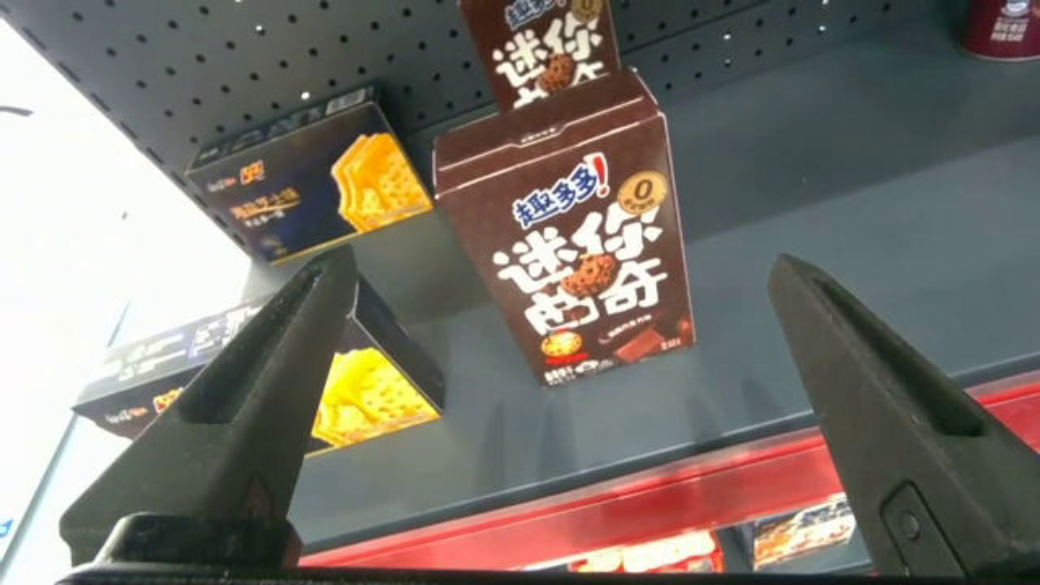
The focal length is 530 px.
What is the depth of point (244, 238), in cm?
45.9
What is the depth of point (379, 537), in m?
0.29
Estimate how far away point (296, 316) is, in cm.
9.9
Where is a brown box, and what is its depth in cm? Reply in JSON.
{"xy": [554, 171], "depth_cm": 20.0}
